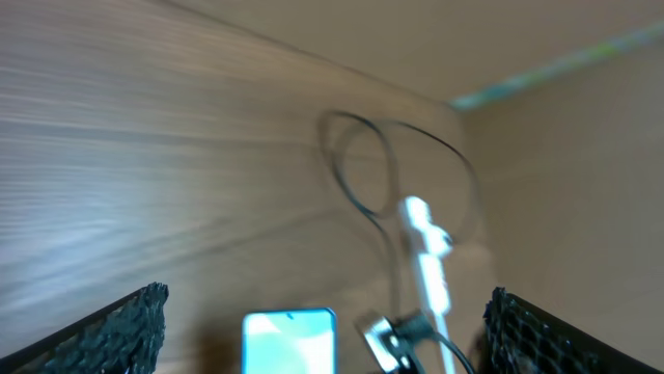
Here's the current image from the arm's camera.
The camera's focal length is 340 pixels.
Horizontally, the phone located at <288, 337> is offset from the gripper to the left.
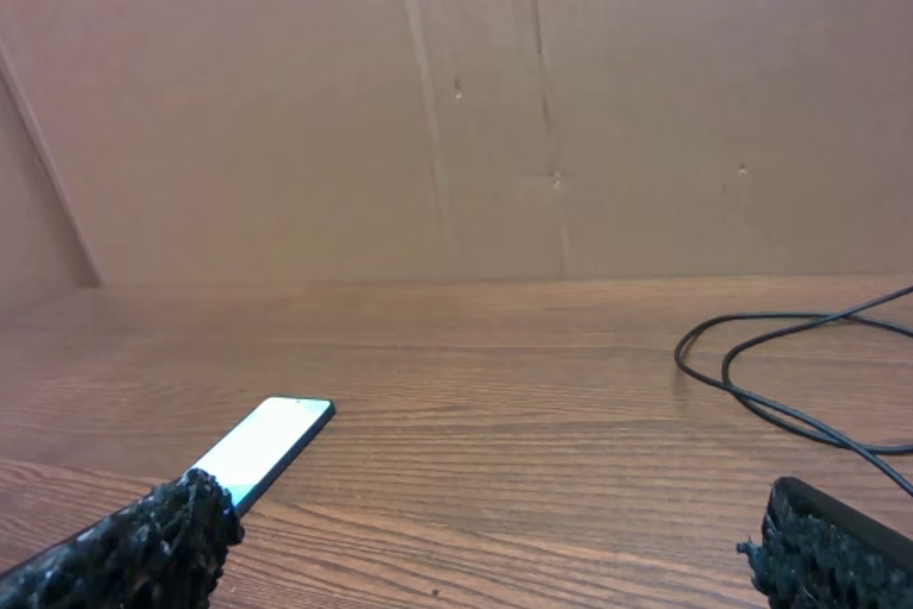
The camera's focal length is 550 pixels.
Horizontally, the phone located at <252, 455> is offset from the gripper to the left.
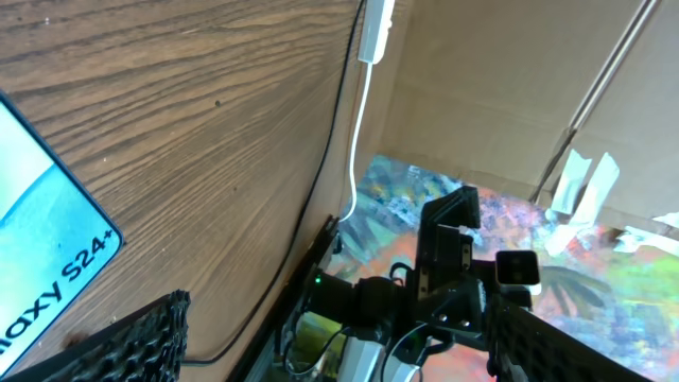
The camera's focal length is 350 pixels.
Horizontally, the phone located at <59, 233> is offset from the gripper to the left.
